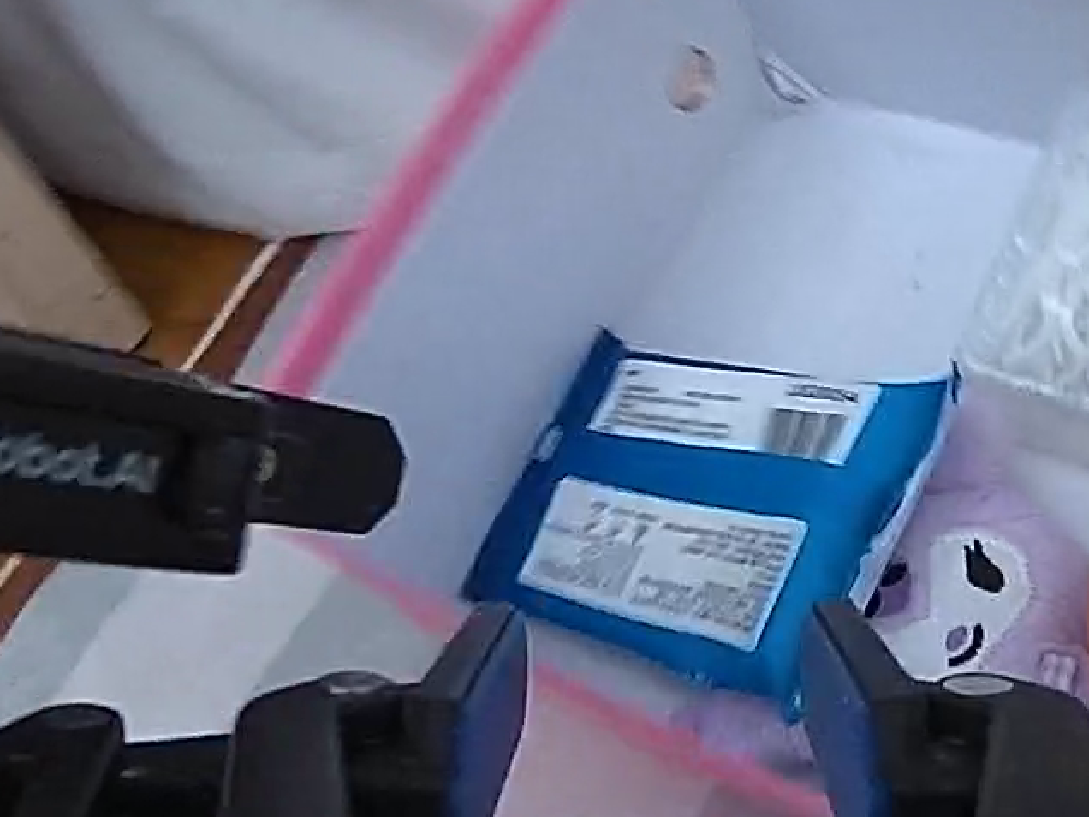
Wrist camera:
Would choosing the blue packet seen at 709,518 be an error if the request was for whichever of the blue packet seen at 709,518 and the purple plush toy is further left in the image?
no
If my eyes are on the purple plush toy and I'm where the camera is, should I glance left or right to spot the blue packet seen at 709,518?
left
